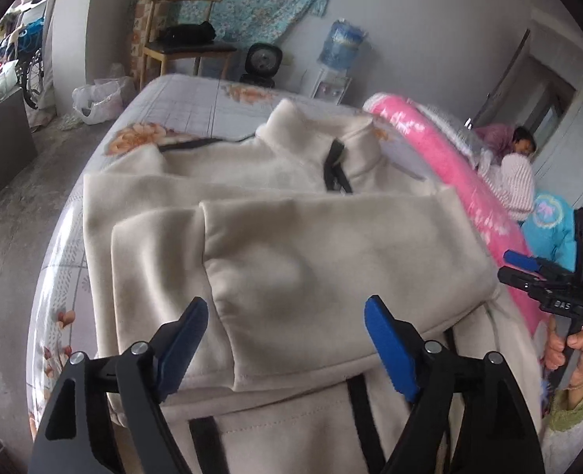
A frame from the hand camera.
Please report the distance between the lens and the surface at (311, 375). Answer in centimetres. around 13.4 cm
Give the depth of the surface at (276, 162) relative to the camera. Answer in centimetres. around 25.5 cm
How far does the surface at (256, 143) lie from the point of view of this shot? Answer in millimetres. around 254 mm
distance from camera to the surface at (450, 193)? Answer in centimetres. around 33.4 cm
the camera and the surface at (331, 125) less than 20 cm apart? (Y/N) N
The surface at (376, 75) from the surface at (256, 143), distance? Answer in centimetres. around 200.2 cm
